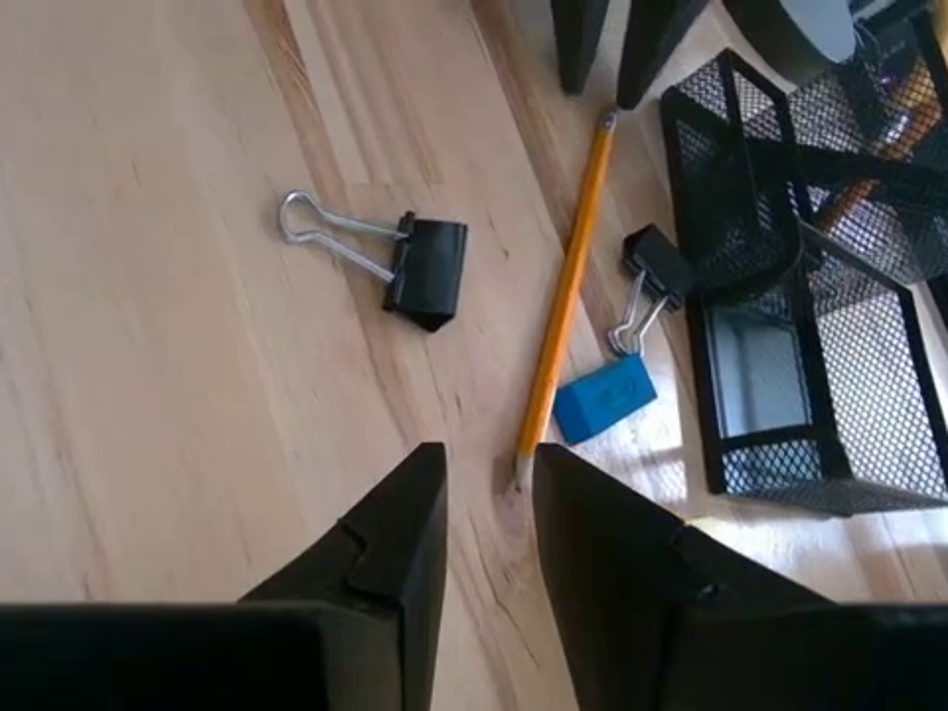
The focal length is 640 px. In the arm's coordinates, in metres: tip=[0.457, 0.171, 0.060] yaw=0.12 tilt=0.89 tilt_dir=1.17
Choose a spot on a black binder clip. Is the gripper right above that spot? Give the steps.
Black binder clip: pixel (423, 275)
Spot straight below the gripper: (340, 513)
Gap right in the image ≈ 0.017 m
Gap up in the image ≈ 0.069 m
Image right, in the arm's axes = (cos(yaw), sin(yaw)) = (cos(0.12), sin(0.12)) = (0.993, 0.120)
Image up, in the arm's axes = (-sin(yaw), cos(yaw)) = (-0.120, 0.993)
Move = gap right × image right + gap up × image up = 0.017 × (0.993, 0.120) + 0.069 × (-0.120, 0.993) = (0.009, 0.071) m
Goal = tip + move = (0.457, 0.171) + (0.009, 0.071) = (0.466, 0.242) m
Length of the move = √(0.009² + 0.071²) = 0.072 m
Lined up (within 0.02 m)? 0.072 ≥ 0.02, so no
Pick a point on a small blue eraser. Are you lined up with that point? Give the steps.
Small blue eraser: pixel (595, 401)
Spot straight below the gripper: (340, 513)
Gap right in the image ≈ 0.090 m
Gap up in the image ≈ 0.045 m
Image right, in the arm's axes = (cos(yaw), sin(yaw)) = (cos(0.12), sin(0.12)) = (0.993, 0.120)
Image up, in the arm's axes = (-sin(yaw), cos(yaw)) = (-0.120, 0.993)
Move = gap right × image right + gap up × image up = 0.090 × (0.993, 0.120) + 0.045 × (-0.120, 0.993) = (0.084, 0.055) m
Goal = tip + move = (0.457, 0.171) + (0.084, 0.055) = (0.541, 0.226) m
Length of the move = √(0.084² + 0.055²) = 0.100 m
Lined up (within 0.02 m)? 0.100 ≥ 0.02, so no
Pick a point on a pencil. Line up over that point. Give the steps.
Pencil: pixel (599, 155)
Spot straight below the gripper: (340, 513)
Gap right in the image ≈ 0.108 m
Gap up in the image ≈ 0.157 m
Image right, in the arm's axes = (cos(yaw), sin(yaw)) = (cos(0.12), sin(0.12)) = (0.993, 0.120)
Image up, in the arm's axes = (-sin(yaw), cos(yaw)) = (-0.120, 0.993)
Move = gap right × image right + gap up × image up = 0.108 × (0.993, 0.120) + 0.157 × (-0.120, 0.993) = (0.088, 0.169) m
Goal = tip + move = (0.457, 0.171) + (0.088, 0.169) = (0.545, 0.340) m
Length of the move = √(0.088² + 0.169²) = 0.191 m
Lined up before moving (within 0.02 m)? 0.191 ≥ 0.02, so no
